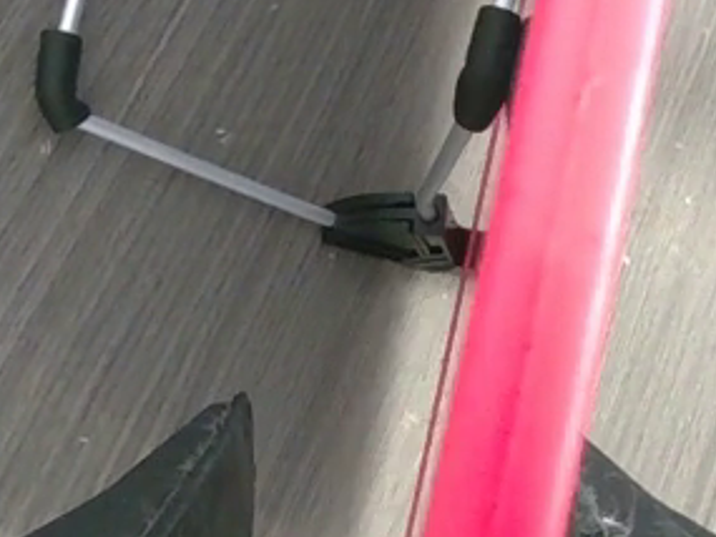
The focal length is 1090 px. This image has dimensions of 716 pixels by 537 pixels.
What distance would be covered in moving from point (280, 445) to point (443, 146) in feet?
0.389

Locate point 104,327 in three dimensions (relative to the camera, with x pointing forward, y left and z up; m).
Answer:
(0.297, 0.069, -0.016)

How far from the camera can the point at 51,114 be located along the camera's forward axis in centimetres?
28.7

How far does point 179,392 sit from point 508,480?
0.806ft

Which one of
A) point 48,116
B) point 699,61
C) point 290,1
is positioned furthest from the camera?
point 699,61

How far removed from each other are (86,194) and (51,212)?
0.44 inches

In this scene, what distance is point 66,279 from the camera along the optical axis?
11.47 inches

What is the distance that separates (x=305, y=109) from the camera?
341 millimetres

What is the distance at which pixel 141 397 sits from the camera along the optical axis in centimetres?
30.3

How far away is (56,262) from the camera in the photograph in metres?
0.290

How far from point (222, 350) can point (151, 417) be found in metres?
0.029

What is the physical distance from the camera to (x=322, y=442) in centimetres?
34.0

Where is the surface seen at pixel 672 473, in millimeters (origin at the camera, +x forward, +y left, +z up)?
(449, -132, -86)

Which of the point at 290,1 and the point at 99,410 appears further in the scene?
the point at 290,1

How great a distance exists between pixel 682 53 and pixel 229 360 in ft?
0.838

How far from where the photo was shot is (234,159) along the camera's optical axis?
1.066 ft

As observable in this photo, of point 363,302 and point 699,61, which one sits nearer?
point 363,302

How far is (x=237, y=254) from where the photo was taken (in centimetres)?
32.4

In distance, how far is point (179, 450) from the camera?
4.93 inches

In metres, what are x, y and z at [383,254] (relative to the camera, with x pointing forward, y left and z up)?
(0.353, -0.008, 0.004)

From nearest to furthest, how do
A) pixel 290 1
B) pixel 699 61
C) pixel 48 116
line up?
pixel 48 116, pixel 290 1, pixel 699 61

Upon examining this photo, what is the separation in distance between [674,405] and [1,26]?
0.999 ft
